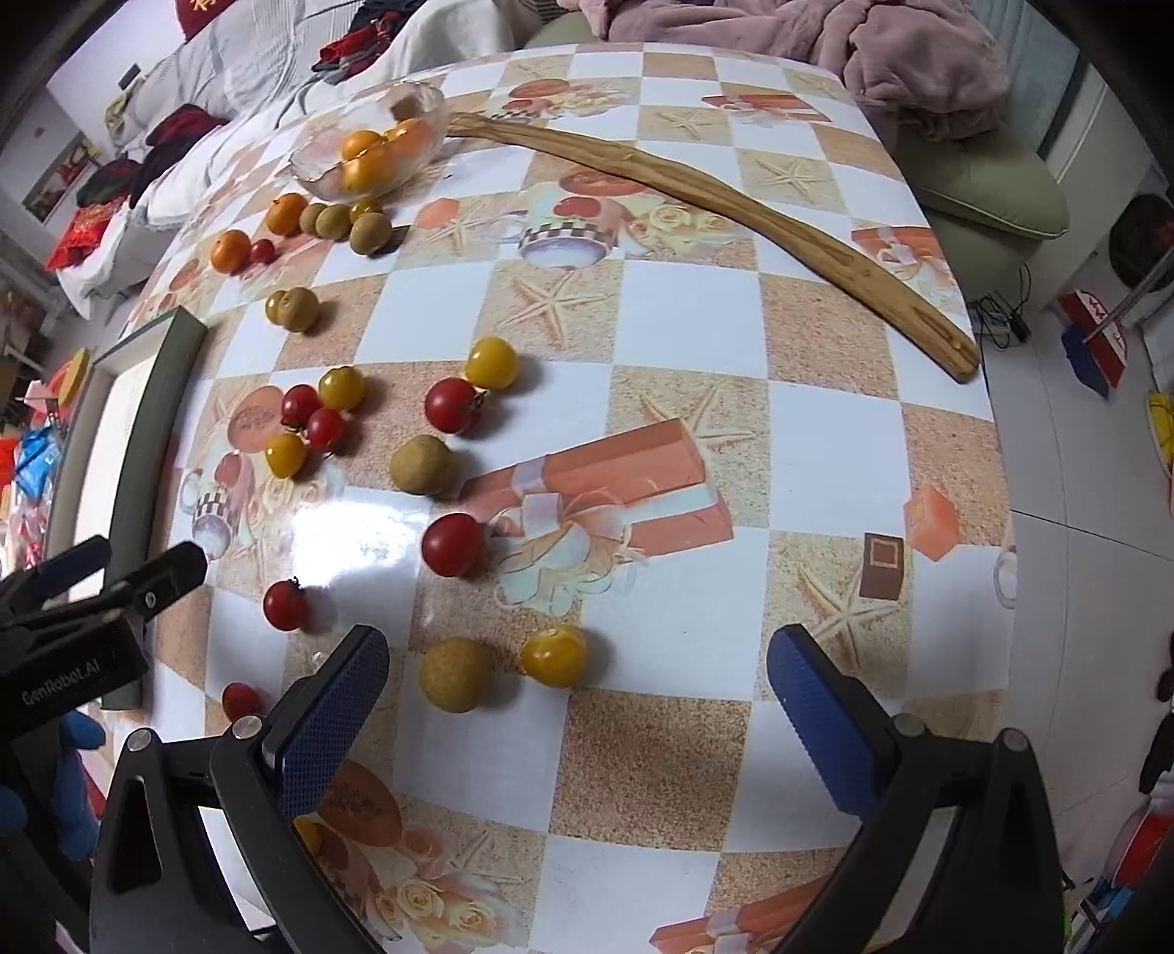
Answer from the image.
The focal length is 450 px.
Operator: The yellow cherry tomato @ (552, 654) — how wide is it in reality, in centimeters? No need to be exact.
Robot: 2
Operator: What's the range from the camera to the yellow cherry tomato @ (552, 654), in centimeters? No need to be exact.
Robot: 14
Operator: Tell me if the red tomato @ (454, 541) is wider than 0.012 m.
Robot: Yes
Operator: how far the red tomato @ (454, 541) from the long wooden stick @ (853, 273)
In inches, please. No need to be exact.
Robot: 9
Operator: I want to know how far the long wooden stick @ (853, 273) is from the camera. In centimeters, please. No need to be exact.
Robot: 17
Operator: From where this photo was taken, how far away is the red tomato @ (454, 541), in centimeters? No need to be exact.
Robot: 16
